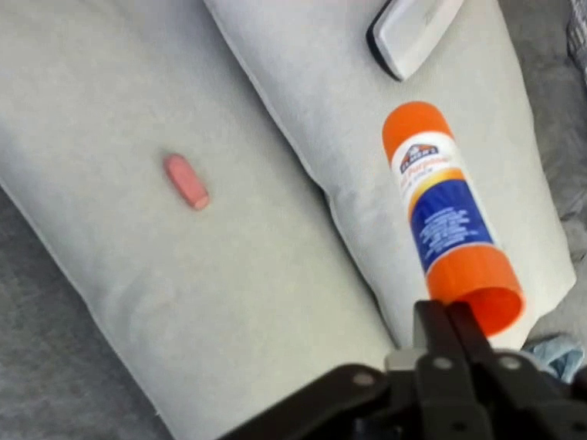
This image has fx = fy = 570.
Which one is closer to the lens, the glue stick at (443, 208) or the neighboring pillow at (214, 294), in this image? The nearer one is the glue stick.
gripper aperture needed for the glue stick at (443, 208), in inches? About 0.9 inches.
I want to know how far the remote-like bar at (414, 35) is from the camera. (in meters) The remote-like bar at (414, 35) sits about 0.536 meters away.
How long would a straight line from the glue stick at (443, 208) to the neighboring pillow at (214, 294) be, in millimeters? roughly 470 millimeters
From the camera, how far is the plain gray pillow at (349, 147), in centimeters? I'd estimate 59.0 centimeters.
